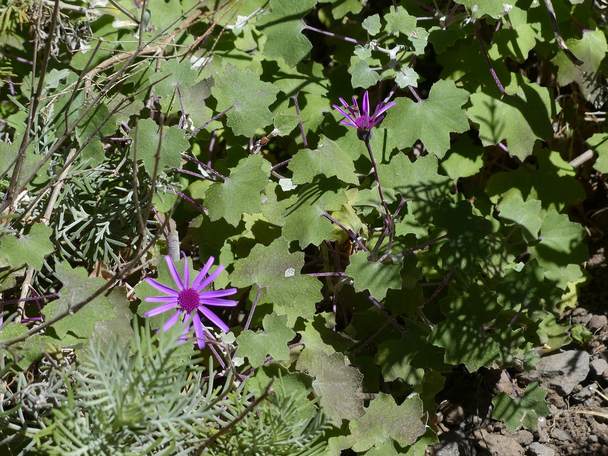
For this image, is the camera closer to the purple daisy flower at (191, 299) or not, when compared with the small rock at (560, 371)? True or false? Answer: true
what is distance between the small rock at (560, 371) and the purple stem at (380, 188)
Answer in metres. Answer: 0.170 m
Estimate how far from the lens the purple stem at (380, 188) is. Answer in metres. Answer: 0.427 m
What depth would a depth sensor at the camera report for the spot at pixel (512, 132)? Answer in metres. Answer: 0.489 m
